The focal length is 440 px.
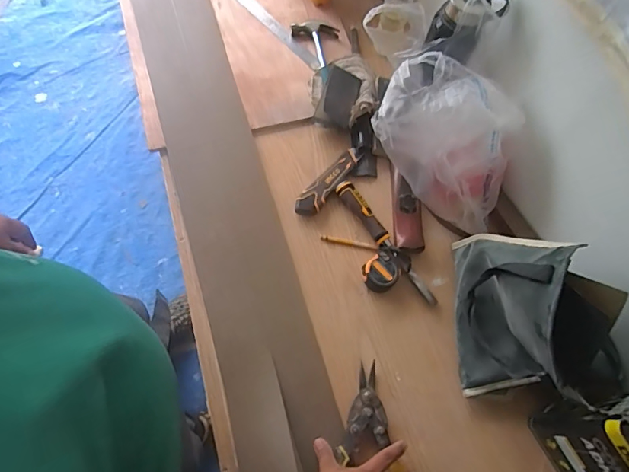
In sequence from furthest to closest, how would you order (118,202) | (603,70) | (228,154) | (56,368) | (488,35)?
(118,202), (228,154), (488,35), (603,70), (56,368)

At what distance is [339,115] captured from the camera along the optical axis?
83.6 centimetres

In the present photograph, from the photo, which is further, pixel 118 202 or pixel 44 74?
pixel 44 74

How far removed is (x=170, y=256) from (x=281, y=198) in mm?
731

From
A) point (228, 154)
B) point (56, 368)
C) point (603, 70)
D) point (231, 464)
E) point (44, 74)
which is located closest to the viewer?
point (56, 368)

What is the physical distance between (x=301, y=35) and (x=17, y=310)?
0.85 metres

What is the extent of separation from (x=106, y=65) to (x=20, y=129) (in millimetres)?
386

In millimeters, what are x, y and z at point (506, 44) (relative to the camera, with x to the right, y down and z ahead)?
(325, -325, 744)

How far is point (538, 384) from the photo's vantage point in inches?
27.28

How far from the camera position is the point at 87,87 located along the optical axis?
1.63 meters

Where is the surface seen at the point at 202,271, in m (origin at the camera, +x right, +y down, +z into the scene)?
(-0.194, 0.062, 0.764)

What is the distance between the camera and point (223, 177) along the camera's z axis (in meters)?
0.83

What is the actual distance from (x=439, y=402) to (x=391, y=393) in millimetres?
78

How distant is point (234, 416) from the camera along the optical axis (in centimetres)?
70.8

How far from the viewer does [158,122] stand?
0.86 m

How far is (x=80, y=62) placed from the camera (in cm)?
167.8

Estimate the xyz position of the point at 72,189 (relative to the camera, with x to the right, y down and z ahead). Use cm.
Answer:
(-81.9, -15.9, 148.5)

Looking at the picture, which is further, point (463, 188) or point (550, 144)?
point (463, 188)

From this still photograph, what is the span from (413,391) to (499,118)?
1.490 ft

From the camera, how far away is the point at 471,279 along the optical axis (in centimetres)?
69.9

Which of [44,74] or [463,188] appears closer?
[463,188]

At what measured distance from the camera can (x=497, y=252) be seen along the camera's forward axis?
2.215ft

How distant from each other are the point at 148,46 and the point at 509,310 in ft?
2.83
